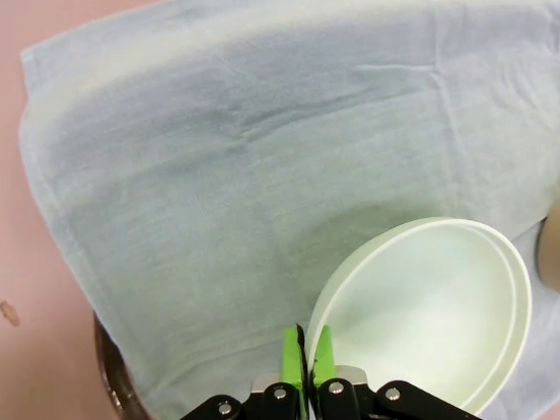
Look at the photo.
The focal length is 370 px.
The z-distance from the camera to point column 63, row 377 is 16.1 centimetres.
Point column 47, row 60 is at a depth of 14.0 centimetres.
The z-distance from the camera to the bowl near column 431, row 310 is 16.2 centimetres.
Looking through the camera, point column 338, row 318 is about 15.1 centimetres away.
Comparing how far point column 103, row 417 and point column 475, row 141 are from the camera, the nearer is point column 103, row 417.
